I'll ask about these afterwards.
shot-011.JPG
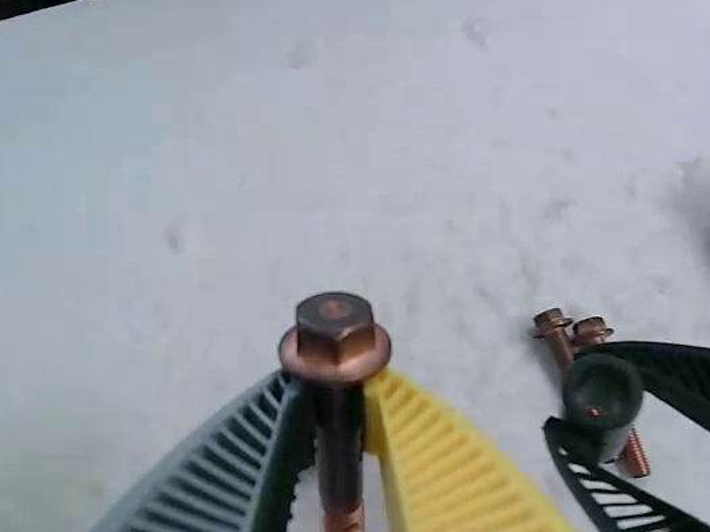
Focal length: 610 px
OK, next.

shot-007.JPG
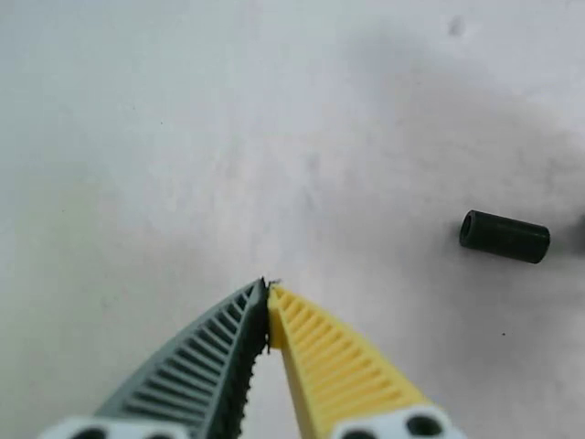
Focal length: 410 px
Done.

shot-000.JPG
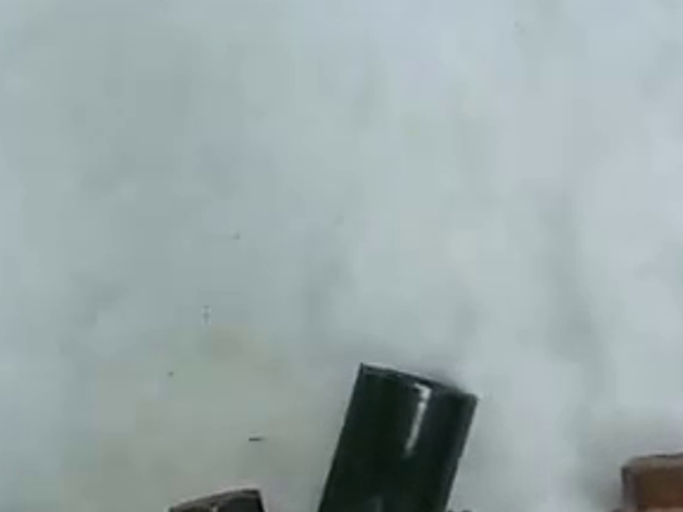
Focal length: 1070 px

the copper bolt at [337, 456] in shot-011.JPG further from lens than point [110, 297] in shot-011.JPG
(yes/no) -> No
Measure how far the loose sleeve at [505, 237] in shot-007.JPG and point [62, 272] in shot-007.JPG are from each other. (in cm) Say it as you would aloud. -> Twenty-two centimetres
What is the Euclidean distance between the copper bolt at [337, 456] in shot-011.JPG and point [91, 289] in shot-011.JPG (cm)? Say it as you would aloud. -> Thirty centimetres
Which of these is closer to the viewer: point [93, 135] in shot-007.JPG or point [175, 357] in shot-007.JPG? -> Point [175, 357] in shot-007.JPG
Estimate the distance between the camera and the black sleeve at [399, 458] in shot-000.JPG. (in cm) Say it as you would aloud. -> Fifteen centimetres
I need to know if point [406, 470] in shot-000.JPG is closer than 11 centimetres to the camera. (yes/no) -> No
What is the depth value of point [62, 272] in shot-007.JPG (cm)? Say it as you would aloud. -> Twenty-two centimetres
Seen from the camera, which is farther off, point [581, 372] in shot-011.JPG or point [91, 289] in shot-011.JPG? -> Point [91, 289] in shot-011.JPG
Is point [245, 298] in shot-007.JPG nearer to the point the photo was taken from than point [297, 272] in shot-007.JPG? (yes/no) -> Yes
